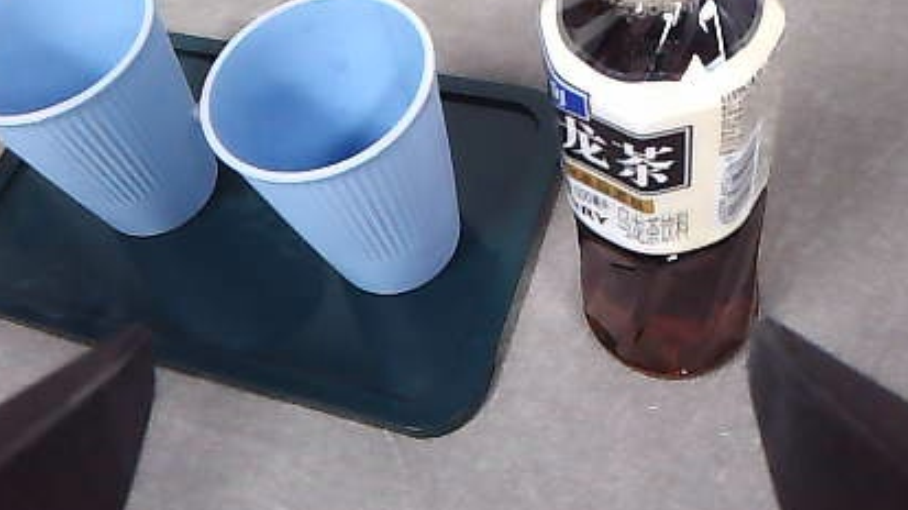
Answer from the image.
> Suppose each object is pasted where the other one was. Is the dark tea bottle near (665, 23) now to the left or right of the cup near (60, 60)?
left
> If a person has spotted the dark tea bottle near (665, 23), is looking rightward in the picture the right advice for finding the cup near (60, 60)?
no
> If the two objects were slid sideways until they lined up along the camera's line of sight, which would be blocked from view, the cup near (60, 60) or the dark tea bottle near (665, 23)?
the cup
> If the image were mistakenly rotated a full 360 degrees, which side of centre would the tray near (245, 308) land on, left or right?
left
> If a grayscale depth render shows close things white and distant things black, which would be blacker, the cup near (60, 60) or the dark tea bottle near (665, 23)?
the cup
